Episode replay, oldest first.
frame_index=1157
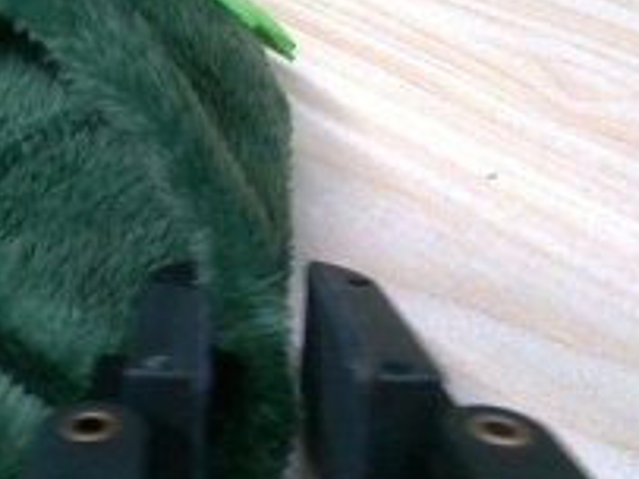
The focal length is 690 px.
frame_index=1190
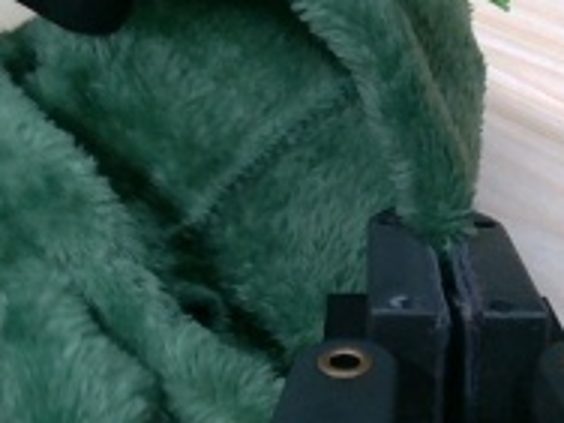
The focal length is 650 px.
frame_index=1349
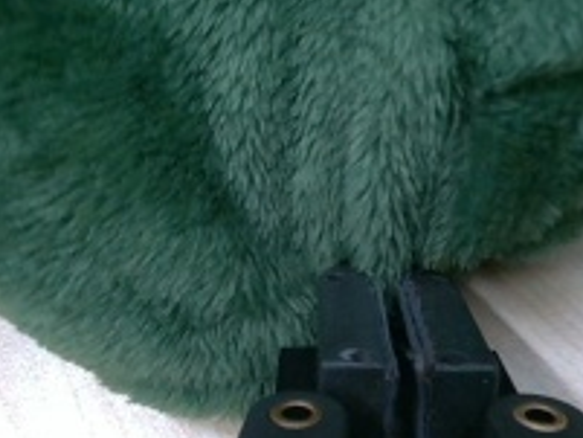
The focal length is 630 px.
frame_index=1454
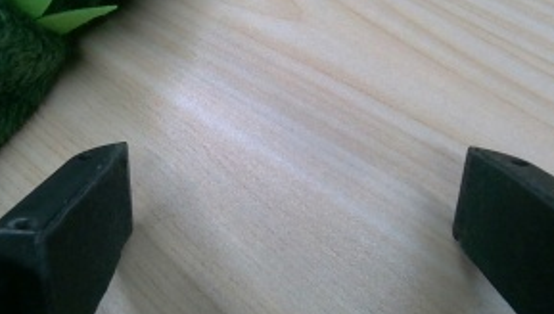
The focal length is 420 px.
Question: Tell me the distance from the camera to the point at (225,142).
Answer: Approximately 0.114 m.

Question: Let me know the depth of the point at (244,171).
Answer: Approximately 0.111 m.

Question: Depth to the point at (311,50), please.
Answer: Approximately 0.130 m.

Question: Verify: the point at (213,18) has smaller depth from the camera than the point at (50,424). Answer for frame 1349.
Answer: Yes.

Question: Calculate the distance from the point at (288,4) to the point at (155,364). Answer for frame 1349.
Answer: Approximately 0.054 m.

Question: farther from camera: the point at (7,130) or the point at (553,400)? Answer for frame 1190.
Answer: The point at (7,130).

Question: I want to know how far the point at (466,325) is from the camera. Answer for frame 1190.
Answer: Approximately 0.076 m.

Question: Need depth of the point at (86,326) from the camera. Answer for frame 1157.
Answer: Approximately 0.090 m.

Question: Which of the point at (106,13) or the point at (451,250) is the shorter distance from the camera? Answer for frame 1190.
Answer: The point at (451,250).

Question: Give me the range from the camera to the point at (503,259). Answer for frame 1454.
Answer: Approximately 0.078 m.

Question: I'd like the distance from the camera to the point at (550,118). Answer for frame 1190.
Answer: Approximately 0.195 m.

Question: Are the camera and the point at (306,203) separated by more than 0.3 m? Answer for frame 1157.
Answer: No.

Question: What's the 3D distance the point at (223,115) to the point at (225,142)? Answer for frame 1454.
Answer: Approximately 0.009 m.

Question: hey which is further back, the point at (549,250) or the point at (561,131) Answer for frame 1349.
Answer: The point at (549,250).

